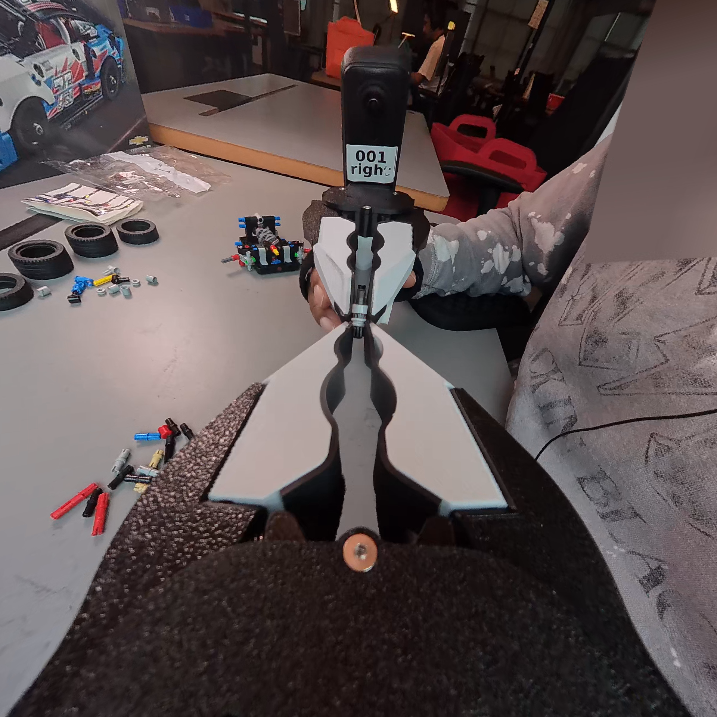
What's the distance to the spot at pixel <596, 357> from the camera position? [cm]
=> 21.9
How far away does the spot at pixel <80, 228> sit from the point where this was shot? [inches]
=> 13.7
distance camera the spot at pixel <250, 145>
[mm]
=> 621
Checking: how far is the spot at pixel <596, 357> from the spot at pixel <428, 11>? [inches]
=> 226.6
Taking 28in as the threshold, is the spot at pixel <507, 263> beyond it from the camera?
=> no
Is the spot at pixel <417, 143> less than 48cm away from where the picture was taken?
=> no
